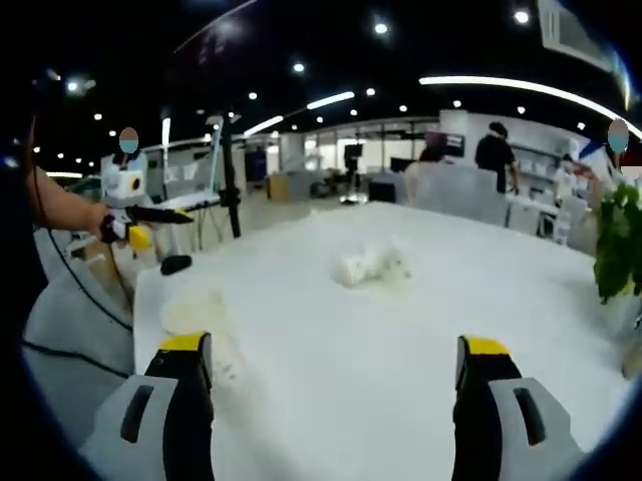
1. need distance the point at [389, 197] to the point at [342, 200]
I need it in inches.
Estimated: 57.9 in.
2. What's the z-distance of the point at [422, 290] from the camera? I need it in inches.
I'd estimate 14.6 in.
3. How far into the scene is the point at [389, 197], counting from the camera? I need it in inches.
Estimated at 169.7 in.
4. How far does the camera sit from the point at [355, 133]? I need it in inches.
I'd estimate 213.7 in.
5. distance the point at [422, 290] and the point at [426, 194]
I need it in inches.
My estimate is 32.1 in.
